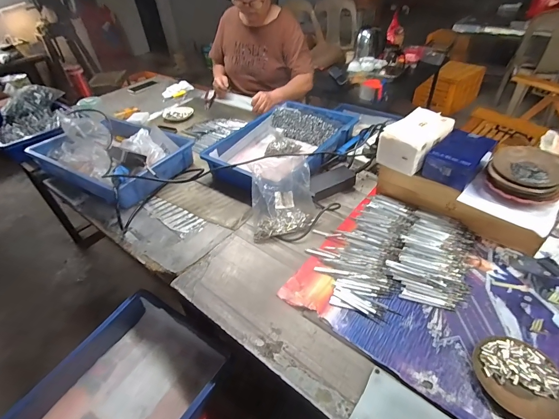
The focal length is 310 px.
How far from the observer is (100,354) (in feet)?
2.172

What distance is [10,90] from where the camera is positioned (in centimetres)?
114.2

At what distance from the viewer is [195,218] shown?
2.475 feet

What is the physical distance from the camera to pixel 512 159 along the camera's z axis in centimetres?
60.7

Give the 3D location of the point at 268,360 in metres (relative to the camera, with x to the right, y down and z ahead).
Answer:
(-0.018, 0.237, 0.492)

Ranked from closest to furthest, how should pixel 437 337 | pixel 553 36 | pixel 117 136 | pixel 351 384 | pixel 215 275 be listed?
pixel 351 384
pixel 437 337
pixel 215 275
pixel 117 136
pixel 553 36

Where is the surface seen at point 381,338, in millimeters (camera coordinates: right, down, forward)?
(167, 211, 509)

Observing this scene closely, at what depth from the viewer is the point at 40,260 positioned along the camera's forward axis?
1381 mm

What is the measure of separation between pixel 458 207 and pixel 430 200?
0.056 metres

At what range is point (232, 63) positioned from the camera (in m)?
1.283

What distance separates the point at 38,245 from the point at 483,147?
1.750 m

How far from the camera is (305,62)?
4.028 ft

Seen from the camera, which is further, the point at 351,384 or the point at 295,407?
the point at 295,407

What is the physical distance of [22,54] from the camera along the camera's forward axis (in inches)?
74.78

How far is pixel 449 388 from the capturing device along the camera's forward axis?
447mm

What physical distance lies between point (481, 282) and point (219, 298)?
1.602 ft

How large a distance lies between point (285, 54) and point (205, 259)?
938mm

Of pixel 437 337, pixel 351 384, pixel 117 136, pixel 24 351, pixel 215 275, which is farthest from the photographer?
pixel 24 351

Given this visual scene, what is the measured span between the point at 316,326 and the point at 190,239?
13.51 inches

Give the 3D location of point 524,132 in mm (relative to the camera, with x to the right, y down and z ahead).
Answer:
(974, -308, 1213)

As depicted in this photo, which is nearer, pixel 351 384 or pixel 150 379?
pixel 351 384

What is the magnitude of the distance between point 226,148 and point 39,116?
29.06 inches

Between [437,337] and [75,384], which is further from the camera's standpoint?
[75,384]
